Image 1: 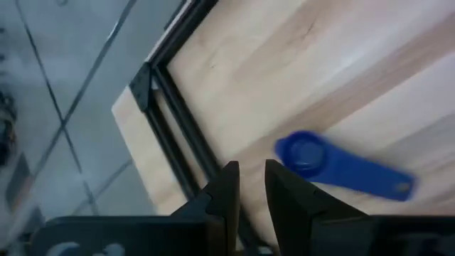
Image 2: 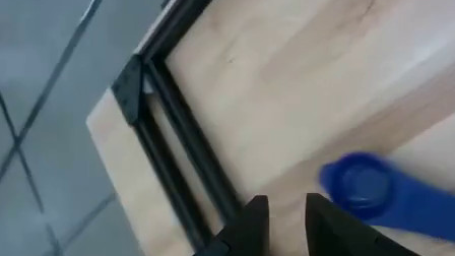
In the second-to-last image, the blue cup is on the right.
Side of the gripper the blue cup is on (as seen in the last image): right
